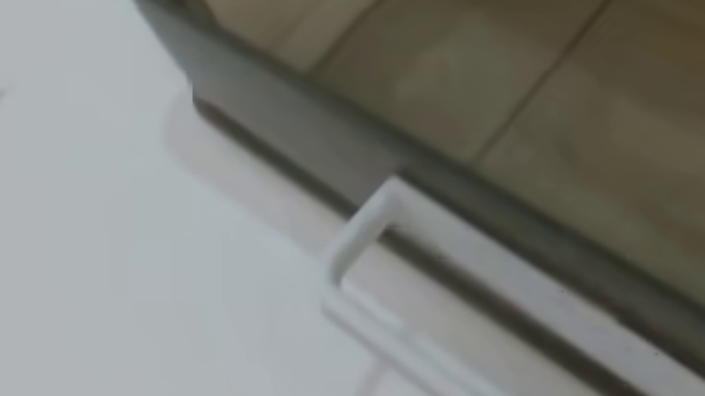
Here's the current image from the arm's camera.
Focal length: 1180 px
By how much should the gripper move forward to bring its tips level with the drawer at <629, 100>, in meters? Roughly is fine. Approximately 0.23 m.
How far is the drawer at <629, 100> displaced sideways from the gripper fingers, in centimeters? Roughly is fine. 7 cm to the right.
